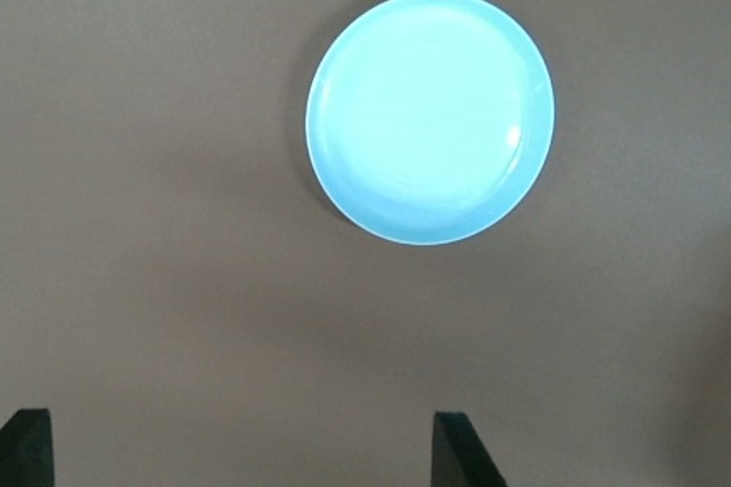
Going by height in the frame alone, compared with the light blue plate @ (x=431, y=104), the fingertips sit lower.
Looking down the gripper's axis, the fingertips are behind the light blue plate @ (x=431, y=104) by 0.33 metres.
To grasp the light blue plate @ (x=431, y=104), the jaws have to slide right.
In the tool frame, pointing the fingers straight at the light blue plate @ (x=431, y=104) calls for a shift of 0.12 metres right and 0.11 metres up.
